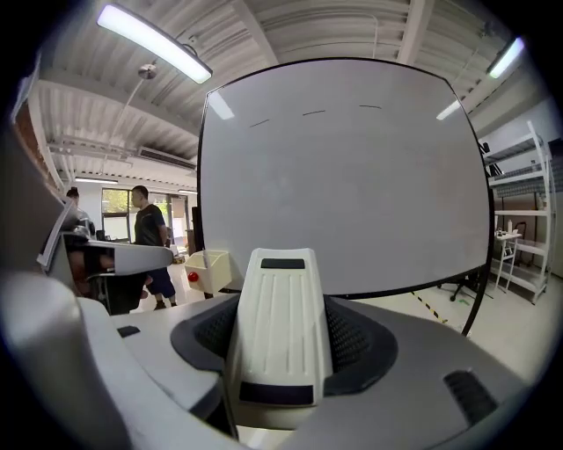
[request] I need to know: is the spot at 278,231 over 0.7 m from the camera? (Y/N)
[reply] N.
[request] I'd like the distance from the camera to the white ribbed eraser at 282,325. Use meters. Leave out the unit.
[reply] 0.068
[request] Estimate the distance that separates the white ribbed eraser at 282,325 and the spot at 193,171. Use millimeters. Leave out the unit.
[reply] 4209
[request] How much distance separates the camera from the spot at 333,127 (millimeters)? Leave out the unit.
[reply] 322
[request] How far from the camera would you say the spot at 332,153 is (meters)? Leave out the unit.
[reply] 0.330
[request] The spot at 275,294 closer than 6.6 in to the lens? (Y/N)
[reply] Y.
